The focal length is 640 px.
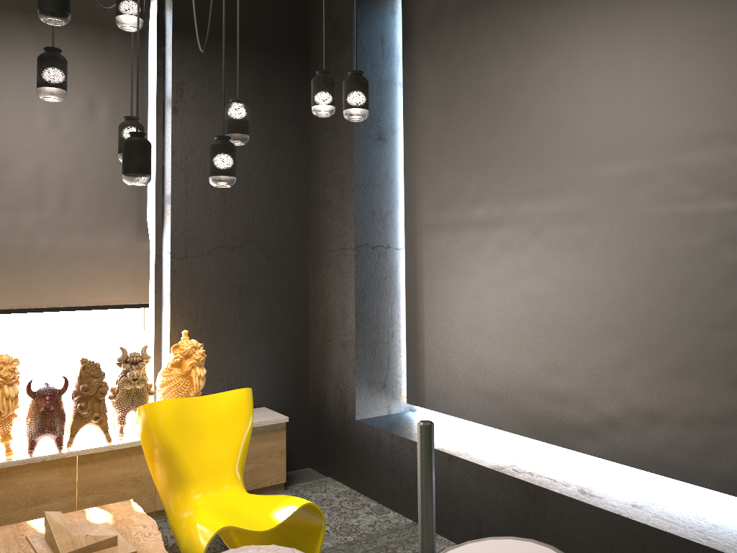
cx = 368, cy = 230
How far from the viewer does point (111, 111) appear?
4541mm

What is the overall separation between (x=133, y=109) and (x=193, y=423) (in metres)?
2.38

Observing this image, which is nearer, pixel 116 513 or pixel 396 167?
pixel 116 513

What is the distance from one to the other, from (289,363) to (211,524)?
212 centimetres

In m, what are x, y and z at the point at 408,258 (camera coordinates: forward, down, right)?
(4.74, 0.21, 0.30)

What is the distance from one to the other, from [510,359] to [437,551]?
116cm

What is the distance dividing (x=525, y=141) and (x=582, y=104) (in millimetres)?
437

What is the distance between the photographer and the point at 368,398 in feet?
15.0

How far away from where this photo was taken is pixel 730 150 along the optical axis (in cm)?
283

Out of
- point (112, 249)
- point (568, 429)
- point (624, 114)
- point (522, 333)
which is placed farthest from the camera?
point (112, 249)

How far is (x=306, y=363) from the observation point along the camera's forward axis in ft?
16.6

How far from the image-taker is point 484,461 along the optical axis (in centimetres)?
353

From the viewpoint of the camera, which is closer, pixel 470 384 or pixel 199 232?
pixel 470 384

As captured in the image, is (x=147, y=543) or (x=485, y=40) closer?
(x=147, y=543)

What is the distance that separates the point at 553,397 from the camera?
11.8 feet

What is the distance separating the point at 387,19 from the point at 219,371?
115 inches

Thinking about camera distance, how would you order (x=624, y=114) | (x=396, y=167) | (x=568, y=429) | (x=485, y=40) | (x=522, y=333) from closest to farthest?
(x=624, y=114) < (x=568, y=429) < (x=522, y=333) < (x=485, y=40) < (x=396, y=167)

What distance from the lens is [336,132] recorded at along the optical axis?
4805 mm

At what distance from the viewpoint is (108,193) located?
14.8 feet

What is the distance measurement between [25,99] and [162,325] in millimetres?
1791

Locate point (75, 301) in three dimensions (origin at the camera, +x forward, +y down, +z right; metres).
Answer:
(4.35, 0.48, -2.00)

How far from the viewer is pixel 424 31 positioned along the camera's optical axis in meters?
4.64

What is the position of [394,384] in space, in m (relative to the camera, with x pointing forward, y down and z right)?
(4.70, 1.14, 0.19)
